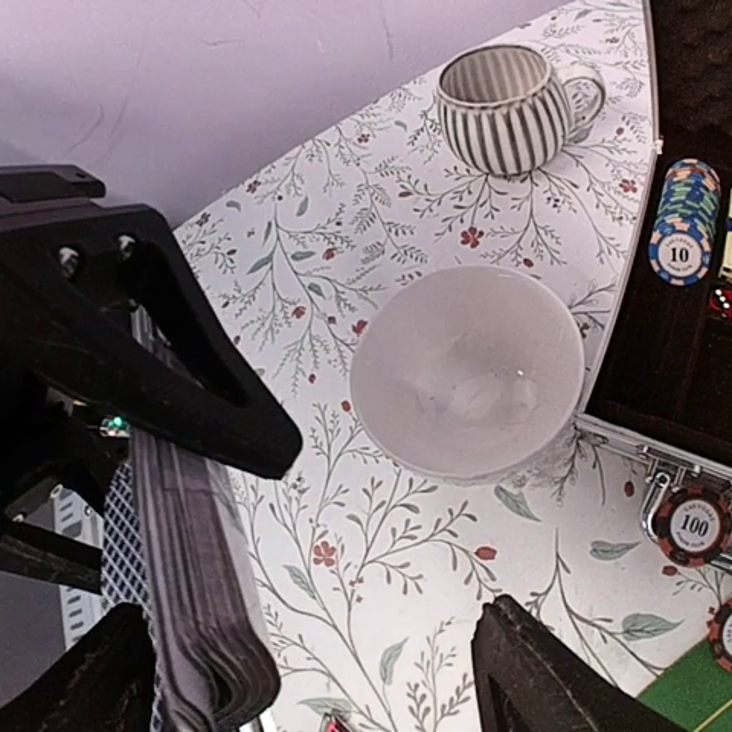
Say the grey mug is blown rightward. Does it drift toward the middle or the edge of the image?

The edge.

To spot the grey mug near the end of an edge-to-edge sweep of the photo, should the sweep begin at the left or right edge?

Left.

